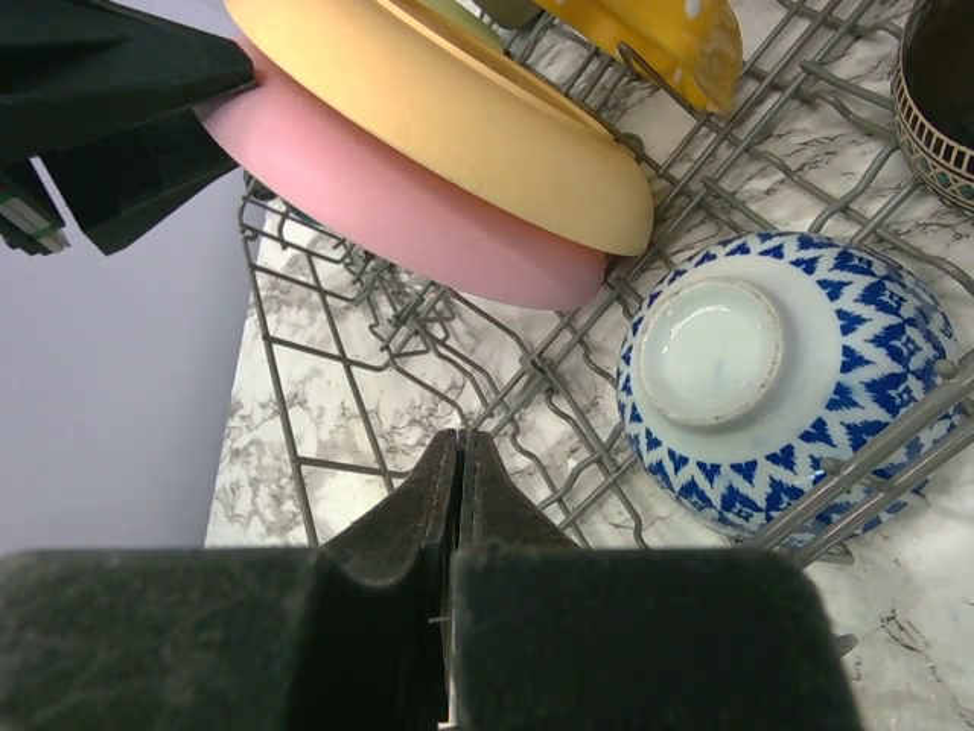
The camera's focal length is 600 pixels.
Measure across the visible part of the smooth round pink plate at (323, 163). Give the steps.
Real size: about 14.5 cm
Edges: (230, 101), (577, 307)
Apparent size = sqrt((577 - 230)^2 + (307 - 101)^2) = 404 px
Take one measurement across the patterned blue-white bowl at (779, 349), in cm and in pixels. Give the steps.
Real size: about 10.4 cm
Edges: (642, 462), (887, 259)
Apparent size = sqrt((887 - 642)^2 + (462 - 259)^2) = 318 px
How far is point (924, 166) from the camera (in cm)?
19.0
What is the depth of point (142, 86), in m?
0.180
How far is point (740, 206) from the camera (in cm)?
25.7
